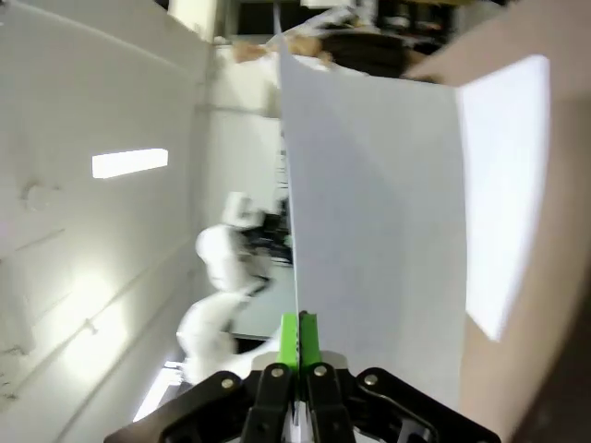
So how far away from us is the spot at column 196, row 56 in this picture?
(a) 181 cm (b) 389 cm
Answer: (b) 389 cm
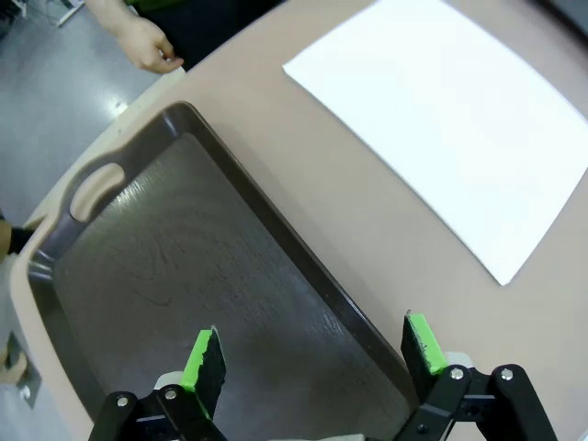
So how far away from us is the spot at column 525, row 182 in this picture?
(a) 4 cm (b) 7 cm (c) 13 cm (d) 26 cm
Answer: (d) 26 cm
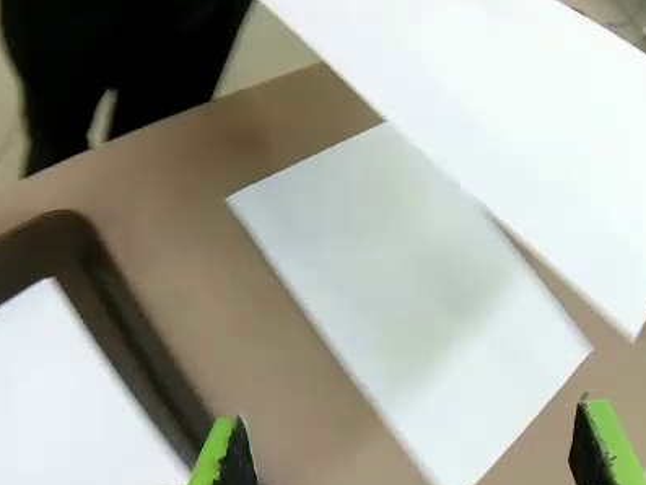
So how far away from us is the spot at column 620, row 484 in this picture?
(a) 10 cm (b) 18 cm (c) 5 cm (d) 33 cm
Answer: (a) 10 cm
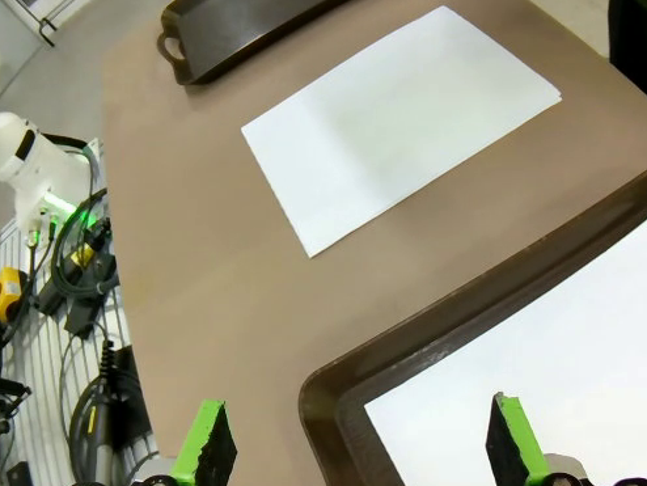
So how far away from us is the spot at column 519, row 66 in this picture?
(a) 160 cm (b) 85 cm (c) 45 cm
Answer: (c) 45 cm
